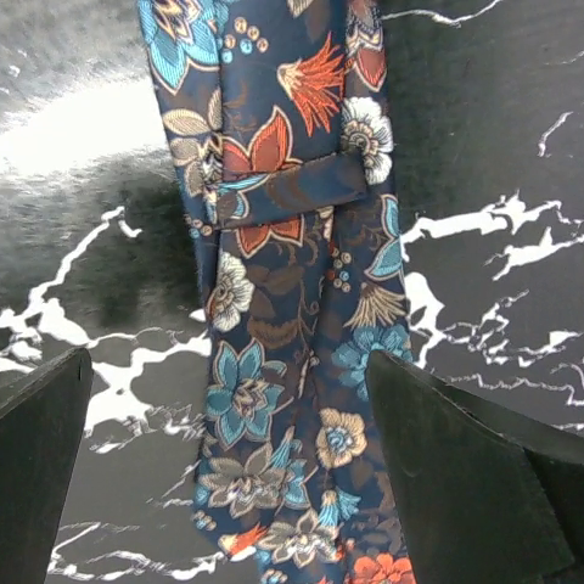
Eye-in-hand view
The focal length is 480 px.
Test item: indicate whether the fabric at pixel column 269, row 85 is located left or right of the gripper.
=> The fabric at pixel column 269, row 85? right.
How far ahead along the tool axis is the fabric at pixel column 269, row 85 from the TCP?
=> 3.9 cm forward.
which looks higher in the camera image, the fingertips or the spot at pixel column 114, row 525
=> In the camera image, the fingertips appear higher than the spot at pixel column 114, row 525.
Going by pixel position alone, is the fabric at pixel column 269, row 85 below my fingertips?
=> No.
